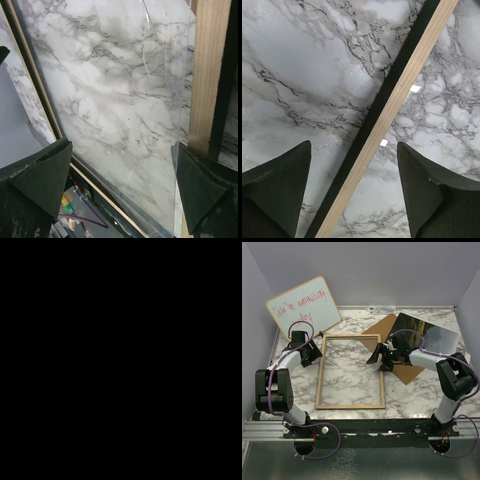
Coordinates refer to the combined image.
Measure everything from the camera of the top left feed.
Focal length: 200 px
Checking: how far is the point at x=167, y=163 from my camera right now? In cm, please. Around 19.8 centimeters.
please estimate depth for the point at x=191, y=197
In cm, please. Around 10.2 centimeters.
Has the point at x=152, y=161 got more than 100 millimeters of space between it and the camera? Yes.
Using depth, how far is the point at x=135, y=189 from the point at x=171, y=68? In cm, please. Around 20.2 centimeters.
